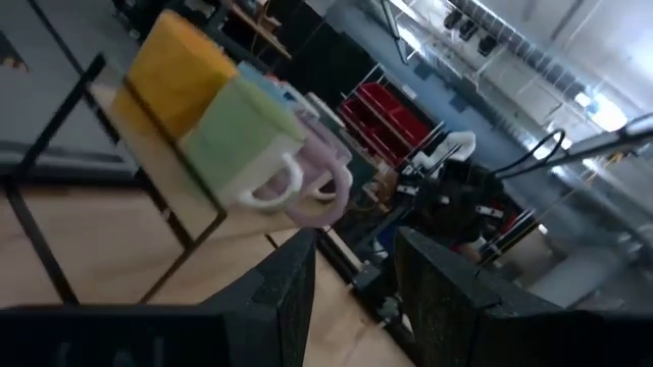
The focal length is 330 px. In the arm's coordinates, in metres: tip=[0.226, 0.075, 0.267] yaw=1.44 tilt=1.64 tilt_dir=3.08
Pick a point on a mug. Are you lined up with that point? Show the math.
Mug: at (243, 143)
Going straight down, the gripper lands: below the picture
Offset right in the picture ≈ -0.066 m
Offset up in the picture ≈ 0.166 m
Picture right, in the arm's axes = (cos(yaw), sin(yaw)) = (cos(1.44), sin(1.44)) = (0.130, 0.991)
Picture up, in the arm's axes = (-sin(yaw), cos(yaw)) = (-0.991, 0.130)
Move = offset right * picture right + offset up * picture up = -0.066 * (0.130, 0.991) + 0.166 * (-0.991, 0.130) = (-0.173, -0.044) m
Target = tip + move = (0.226, 0.075) + (-0.173, -0.044) = (0.053, 0.031) m
Distance to move = sqrt((-0.173)^2 + (-0.044)^2) = 0.179 m
Lined up (within 0.02 m)? 0.179 >= 0.02, so no
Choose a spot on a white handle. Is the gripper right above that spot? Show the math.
White handle: at (248, 200)
Going straight down, the gripper lands: below the picture
Offset right in the picture ≈ -0.031 m
Offset up in the picture ≈ 0.184 m
Picture right, in the arm's axes = (cos(yaw), sin(yaw)) = (cos(1.44), sin(1.44)) = (0.130, 0.991)
Picture up, in the arm's axes = (-sin(yaw), cos(yaw)) = (-0.991, 0.130)
Move = offset right * picture right + offset up * picture up = -0.031 * (0.130, 0.991) + 0.184 * (-0.991, 0.130) = (-0.186, -0.007) m
Target = tip + move = (0.226, 0.075) + (-0.186, -0.007) = (0.040, 0.068) m
Distance to move = sqrt((-0.186)^2 + (-0.007)^2) = 0.186 m
Lined up (within 0.02 m)? 0.186 >= 0.02, so no
